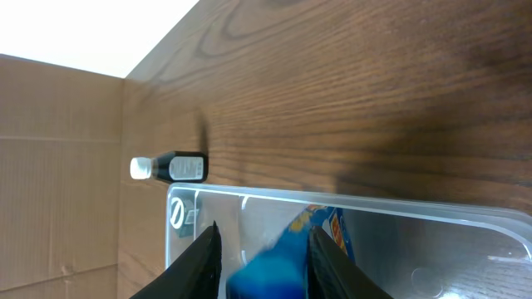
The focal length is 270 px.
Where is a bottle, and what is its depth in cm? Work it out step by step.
Pixel: (179, 166)
Endpoints: (130, 167), (207, 167)
Apparent size = 207 - 130 = 77 px
Physical size ~ 11.3 cm
Distance = focal length * physical size / apparent size = 270 * 11.3 / 77 = 39.6 cm
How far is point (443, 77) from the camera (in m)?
0.194
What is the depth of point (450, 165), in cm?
18.9
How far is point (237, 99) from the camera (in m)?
0.387
